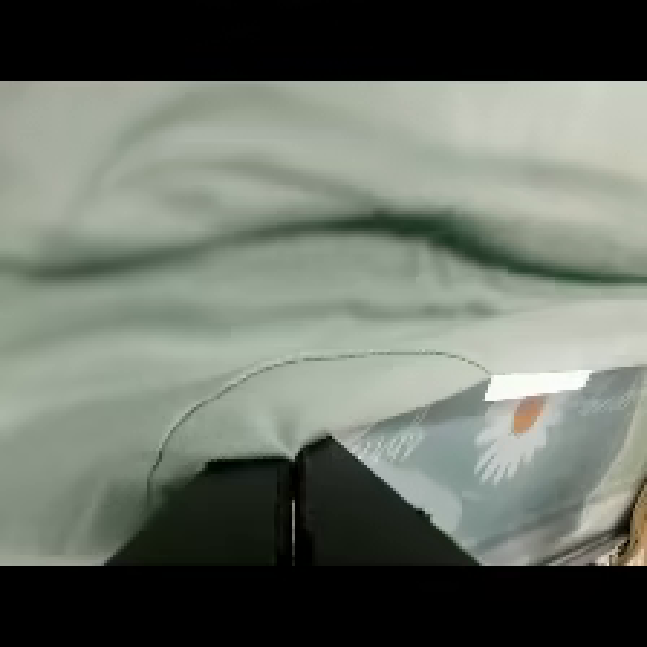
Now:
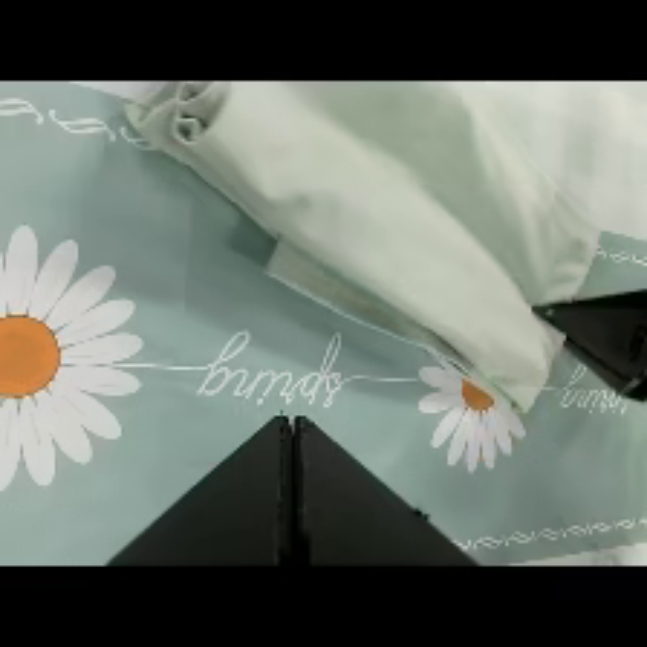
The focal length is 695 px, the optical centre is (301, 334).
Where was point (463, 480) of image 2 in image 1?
[488, 488]
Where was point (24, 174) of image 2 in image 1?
[187, 283]
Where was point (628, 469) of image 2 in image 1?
[609, 452]
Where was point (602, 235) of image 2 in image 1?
out of view
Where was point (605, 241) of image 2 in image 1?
out of view
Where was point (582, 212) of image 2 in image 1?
out of view
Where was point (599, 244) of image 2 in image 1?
out of view
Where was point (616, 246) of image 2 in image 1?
out of view
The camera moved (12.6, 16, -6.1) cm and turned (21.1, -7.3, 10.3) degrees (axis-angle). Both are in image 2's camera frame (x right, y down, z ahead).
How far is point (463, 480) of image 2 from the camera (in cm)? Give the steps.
Same point in image 1: (488, 488)
Lens distortion: small
Corrected for the turn = (488, 488) rotated by (-21.1, 7.3, -10.3) degrees = (685, 755)
Shift in y = 755 - 480 = 275 px
Pixels from centre = 755 - 334 = 421 px
Depth = (focal length · move down - pixels from centre · move ahead) / shift = (695 · 16 - 421 · (-6.1)) / 275 = (11120 - (-2568.1)) / 275 = 13688.1 / 275 = 49.8 cm
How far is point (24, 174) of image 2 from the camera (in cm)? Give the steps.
Same point in image 1: (187, 283)
Lens distortion: small
Corrected for the turn = (187, 283) rotated by (-21.1, 7.3, -10.3) degrees = (290, 557)
Shift in y = 557 - 174 = 383 px
Pixels from centre = 557 - 334 = 223 px
Depth = (focal length · move down - pixels from centre · move ahead) / shift = (695 · 16 - 223 · (-6.1)) / 383 = (11120 - (-1360.3)) / 383 = 12480.3 / 383 = 32.6 cm
